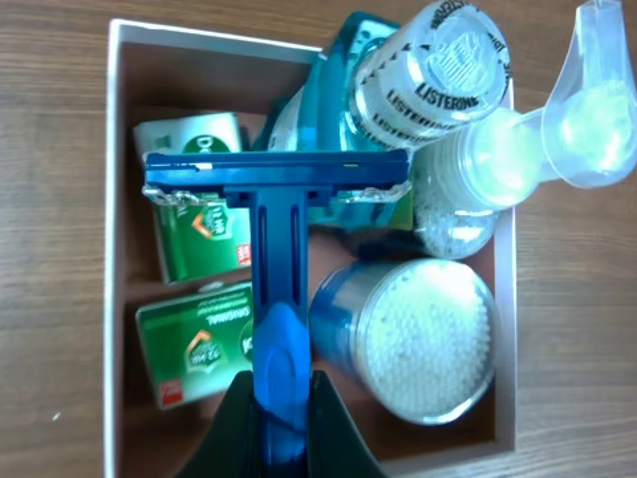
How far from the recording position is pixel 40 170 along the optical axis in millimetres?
224

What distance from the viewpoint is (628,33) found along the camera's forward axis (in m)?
0.400

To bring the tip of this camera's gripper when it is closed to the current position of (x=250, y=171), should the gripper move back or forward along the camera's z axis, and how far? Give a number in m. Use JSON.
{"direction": "back", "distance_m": 0.025}

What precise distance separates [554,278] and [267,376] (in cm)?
34.5

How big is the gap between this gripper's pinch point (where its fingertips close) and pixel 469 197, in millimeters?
119

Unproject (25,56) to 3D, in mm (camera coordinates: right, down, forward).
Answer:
(-161, -101, 223)

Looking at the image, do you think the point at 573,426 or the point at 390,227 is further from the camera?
the point at 573,426

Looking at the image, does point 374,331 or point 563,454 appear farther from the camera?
point 563,454

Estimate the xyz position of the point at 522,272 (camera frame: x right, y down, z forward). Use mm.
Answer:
(157, 26, 346)

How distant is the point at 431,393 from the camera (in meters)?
0.215

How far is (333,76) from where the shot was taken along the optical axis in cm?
15.4

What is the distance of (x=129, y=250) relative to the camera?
0.779ft

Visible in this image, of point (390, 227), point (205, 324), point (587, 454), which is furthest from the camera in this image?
point (587, 454)

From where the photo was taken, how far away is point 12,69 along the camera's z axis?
221 mm

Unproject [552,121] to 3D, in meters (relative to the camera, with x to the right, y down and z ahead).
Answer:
(0.076, -0.038, 0.145)

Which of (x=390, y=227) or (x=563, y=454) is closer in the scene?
(x=390, y=227)

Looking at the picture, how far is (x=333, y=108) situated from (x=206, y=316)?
0.132 metres

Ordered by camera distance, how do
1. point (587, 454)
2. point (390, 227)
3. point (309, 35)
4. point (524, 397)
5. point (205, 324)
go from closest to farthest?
1. point (390, 227)
2. point (205, 324)
3. point (309, 35)
4. point (524, 397)
5. point (587, 454)

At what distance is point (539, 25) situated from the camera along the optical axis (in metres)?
0.362

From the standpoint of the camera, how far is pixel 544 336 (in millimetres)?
352

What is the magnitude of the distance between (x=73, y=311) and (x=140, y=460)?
9.1 cm

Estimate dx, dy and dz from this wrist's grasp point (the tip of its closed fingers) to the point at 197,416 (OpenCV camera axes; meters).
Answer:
(-0.064, 0.071, 0.154)

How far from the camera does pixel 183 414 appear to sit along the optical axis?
0.246 meters

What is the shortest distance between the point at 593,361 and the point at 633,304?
6.6 cm

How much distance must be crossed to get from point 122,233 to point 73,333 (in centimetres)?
6.3

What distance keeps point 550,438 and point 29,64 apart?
444 mm

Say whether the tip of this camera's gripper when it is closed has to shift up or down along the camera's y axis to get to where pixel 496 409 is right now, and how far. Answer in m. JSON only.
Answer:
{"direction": "down", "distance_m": 0.054}
